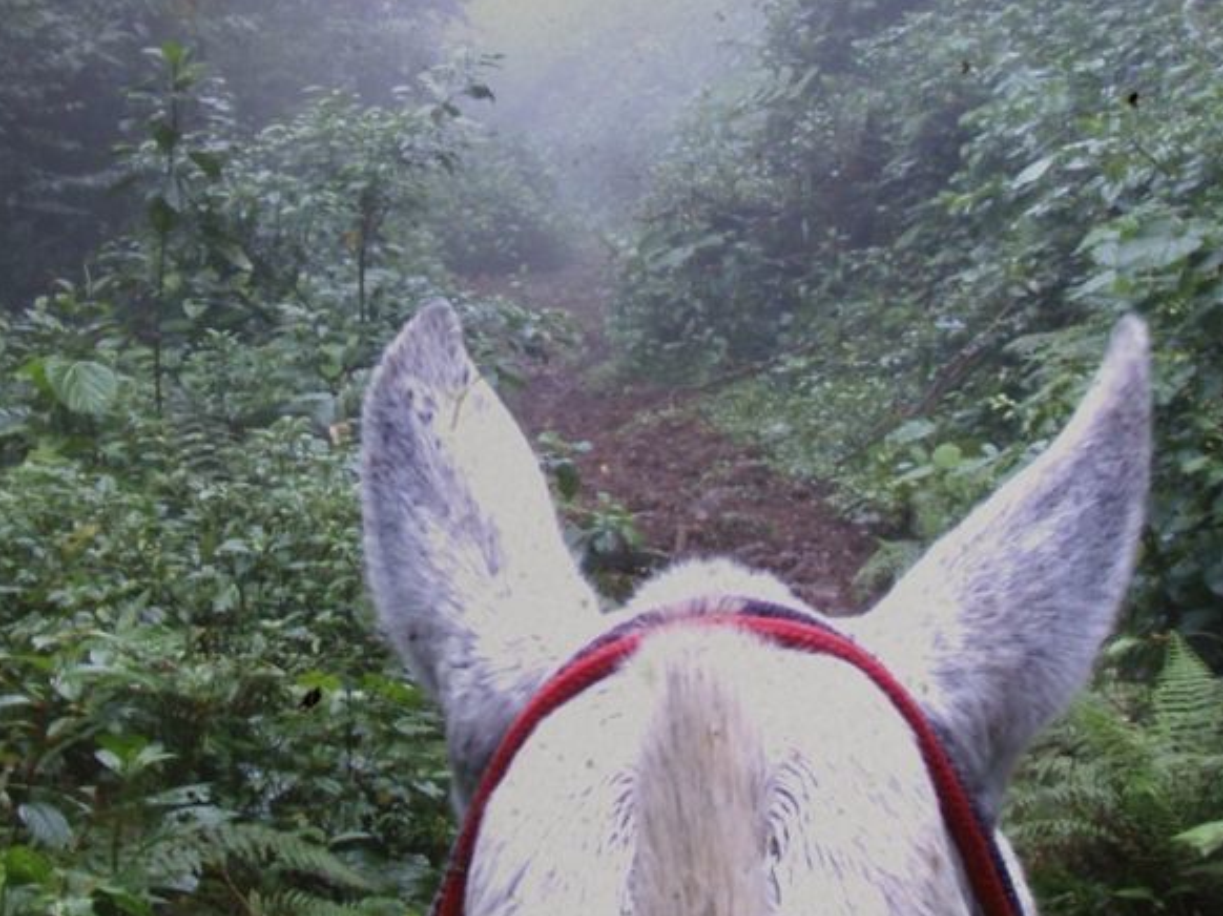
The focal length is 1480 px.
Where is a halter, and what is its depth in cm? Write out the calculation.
Pixel: (608, 660)
Endpoints: (452, 864), (969, 795)
Apparent size = √((969 - 452)² + (864 - 795)²) = 522 px
Real size ≈ 20.0 cm
Depth = focal length × real size / apparent size = 1480 × 20.0 / 522 = 56.7 cm
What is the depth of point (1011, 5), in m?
0.730
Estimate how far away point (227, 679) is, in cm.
69.8
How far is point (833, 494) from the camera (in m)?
0.768
